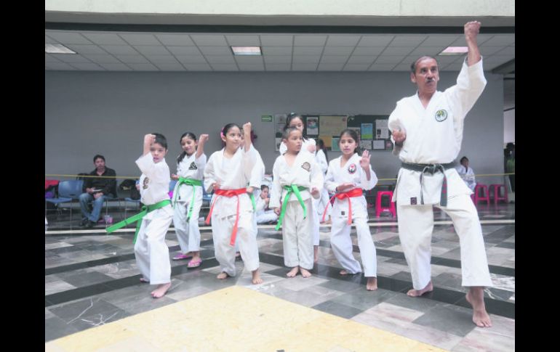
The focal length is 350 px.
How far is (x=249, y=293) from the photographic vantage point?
2658 mm

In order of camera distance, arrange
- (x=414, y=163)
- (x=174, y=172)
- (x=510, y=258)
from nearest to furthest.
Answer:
(x=414, y=163), (x=510, y=258), (x=174, y=172)

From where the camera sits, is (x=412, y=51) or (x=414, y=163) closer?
(x=414, y=163)

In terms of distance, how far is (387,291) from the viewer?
2.67m

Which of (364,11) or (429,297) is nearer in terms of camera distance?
(429,297)

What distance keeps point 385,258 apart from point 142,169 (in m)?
2.58

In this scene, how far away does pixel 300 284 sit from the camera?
112 inches

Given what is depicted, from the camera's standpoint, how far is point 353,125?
9094 millimetres

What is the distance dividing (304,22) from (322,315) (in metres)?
5.61

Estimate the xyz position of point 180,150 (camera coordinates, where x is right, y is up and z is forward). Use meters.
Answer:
(-2.53, 0.65, 8.92)

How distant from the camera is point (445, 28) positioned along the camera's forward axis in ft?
21.8

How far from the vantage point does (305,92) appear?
9062 mm

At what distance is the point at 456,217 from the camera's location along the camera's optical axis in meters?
2.18

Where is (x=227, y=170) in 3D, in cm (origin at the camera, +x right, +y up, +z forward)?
(-46, 5, 307)

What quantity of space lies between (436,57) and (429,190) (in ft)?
22.7

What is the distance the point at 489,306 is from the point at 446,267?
0.98m

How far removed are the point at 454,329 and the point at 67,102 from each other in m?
9.71

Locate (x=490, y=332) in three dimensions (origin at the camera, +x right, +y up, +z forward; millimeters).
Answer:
(1181, -877, 1975)

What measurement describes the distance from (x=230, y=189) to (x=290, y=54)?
18.1 ft

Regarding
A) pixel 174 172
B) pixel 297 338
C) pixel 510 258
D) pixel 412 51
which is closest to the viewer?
pixel 297 338

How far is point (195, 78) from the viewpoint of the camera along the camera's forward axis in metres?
8.92

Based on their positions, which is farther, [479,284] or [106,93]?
[106,93]

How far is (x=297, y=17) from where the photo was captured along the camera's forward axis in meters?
6.21
